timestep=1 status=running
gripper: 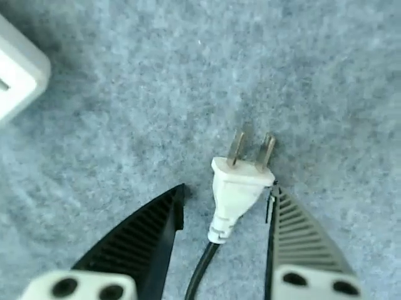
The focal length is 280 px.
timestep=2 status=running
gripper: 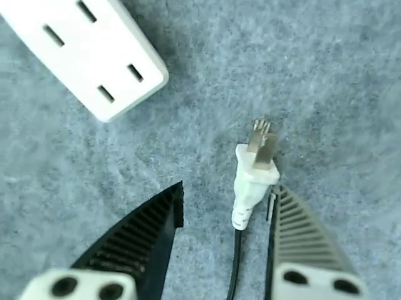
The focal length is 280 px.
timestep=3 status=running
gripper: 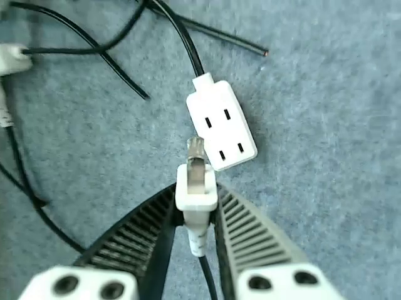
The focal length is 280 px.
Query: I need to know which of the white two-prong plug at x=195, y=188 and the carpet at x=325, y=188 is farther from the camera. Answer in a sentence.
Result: The carpet is the more distant one.
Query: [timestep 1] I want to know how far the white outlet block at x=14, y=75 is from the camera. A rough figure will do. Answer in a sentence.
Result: The depth is 72 mm.
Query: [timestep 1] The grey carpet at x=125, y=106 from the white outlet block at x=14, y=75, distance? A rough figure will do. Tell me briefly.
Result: Looks like 35 mm.
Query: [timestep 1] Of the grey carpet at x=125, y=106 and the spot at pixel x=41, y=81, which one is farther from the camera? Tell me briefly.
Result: Probably the grey carpet at x=125, y=106.
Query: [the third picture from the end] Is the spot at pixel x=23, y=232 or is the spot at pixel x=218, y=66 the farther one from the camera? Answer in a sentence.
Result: It's the spot at pixel x=23, y=232.
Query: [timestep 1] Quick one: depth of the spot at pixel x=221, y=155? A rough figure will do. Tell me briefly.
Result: Close to 117 mm.
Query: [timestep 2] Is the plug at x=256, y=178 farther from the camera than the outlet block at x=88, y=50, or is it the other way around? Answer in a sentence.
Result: The plug is more distant.
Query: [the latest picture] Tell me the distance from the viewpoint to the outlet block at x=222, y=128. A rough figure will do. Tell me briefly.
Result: Somewhere near 169 mm.
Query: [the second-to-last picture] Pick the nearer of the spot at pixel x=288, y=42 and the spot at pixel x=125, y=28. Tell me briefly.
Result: Closer: the spot at pixel x=125, y=28
